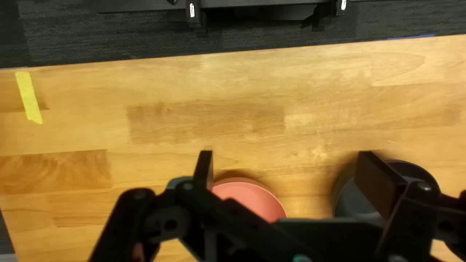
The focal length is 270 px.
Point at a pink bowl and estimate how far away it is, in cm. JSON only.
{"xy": [251, 198], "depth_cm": 49.5}
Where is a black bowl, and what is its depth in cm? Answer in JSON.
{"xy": [350, 205], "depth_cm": 49.3}
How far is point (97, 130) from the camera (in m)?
0.470
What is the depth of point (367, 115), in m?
0.454
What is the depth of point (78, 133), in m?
0.473
